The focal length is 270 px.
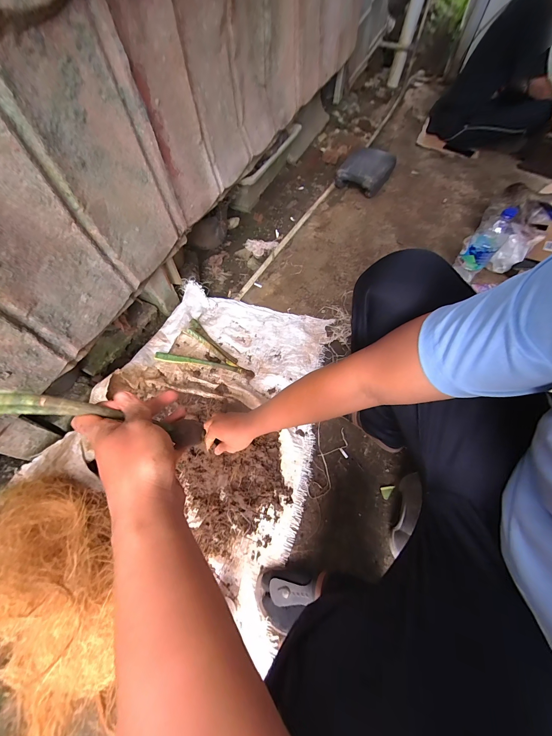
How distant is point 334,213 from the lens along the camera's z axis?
115.8cm

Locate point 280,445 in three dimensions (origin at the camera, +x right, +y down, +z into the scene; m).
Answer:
(0.012, 0.204, 0.706)

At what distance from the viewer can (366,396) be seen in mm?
376

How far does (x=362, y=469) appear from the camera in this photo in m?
0.689

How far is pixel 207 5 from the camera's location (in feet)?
1.879

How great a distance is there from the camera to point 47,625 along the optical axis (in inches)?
17.32

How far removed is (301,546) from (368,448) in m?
0.287

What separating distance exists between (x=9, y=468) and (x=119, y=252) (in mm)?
554

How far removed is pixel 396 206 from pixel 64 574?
5.075ft

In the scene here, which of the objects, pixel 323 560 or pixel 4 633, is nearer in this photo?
pixel 4 633

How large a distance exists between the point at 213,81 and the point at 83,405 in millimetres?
849

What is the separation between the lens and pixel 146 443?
22.4 cm

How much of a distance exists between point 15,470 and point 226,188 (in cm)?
89.9

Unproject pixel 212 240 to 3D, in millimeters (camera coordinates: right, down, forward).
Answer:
(-242, -487, 1022)

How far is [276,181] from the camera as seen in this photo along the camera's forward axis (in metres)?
1.192

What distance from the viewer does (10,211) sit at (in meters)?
0.394

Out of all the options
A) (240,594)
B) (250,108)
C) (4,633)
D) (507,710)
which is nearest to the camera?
(507,710)

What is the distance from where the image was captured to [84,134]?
1.451 ft

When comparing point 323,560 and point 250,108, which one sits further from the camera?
point 250,108

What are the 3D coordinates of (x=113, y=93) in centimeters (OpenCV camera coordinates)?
(-27.7, -46.9, 45.7)

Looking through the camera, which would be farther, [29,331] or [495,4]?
[495,4]

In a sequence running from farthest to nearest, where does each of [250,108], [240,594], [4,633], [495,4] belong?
1. [495,4]
2. [250,108]
3. [240,594]
4. [4,633]

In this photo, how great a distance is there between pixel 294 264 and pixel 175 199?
1.635ft
